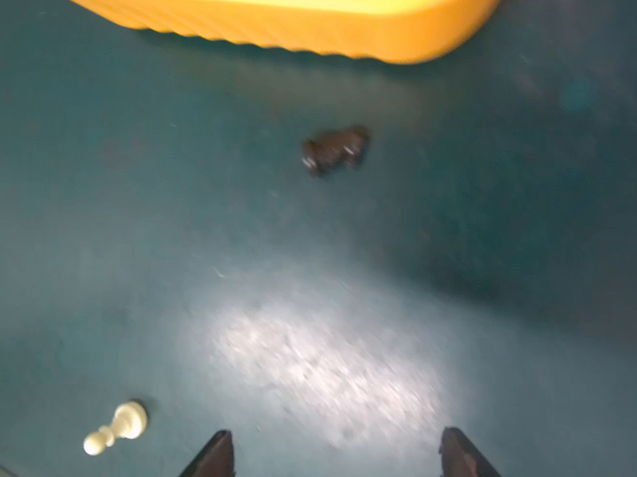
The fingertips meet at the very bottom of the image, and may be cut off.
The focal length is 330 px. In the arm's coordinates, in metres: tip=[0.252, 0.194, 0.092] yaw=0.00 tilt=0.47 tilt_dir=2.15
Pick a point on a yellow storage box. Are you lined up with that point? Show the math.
Yellow storage box: pixel (308, 26)
Spot straight below the gripper: (370, 357)
Offset right in the image ≈ -0.019 m
Offset up in the image ≈ 0.135 m
Image right, in the arm's axes = (cos(yaw), sin(yaw)) = (cos(0.00), sin(0.00)) = (1.000, 0.000)
Image up, in the arm's axes = (-sin(yaw), cos(yaw)) = (0.000, 1.000)
Move = offset right · image right + offset up · image up = -0.019 · (1.000, 0.000) + 0.135 · (0.000, 1.000) = (-0.019, 0.135) m
Goal = tip + move = (0.252, 0.194) + (-0.019, 0.135) = (0.233, 0.329) m
Distance to move = √((-0.019)² + 0.135²) = 0.136 m
Lined up (within 0.02 m)? 0.136 ≥ 0.02, so no
